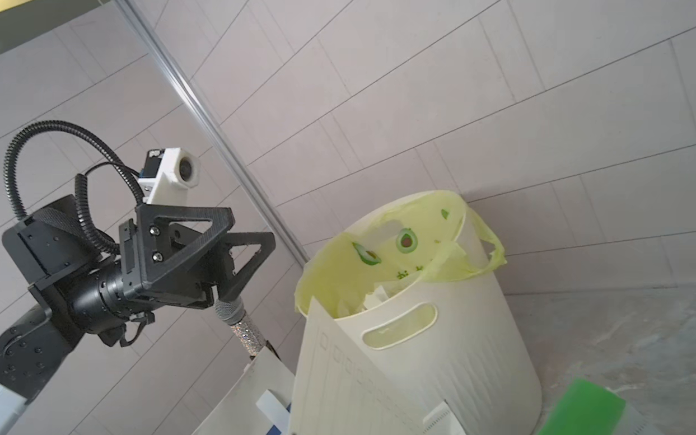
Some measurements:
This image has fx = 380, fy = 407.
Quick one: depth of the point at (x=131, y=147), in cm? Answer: 81.0
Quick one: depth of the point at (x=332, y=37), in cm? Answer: 65.9
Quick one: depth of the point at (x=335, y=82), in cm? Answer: 70.4
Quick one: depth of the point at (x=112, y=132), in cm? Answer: 78.8
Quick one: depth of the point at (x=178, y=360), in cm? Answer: 79.8
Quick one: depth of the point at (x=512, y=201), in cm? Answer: 68.4
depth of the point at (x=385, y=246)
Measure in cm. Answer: 66.7
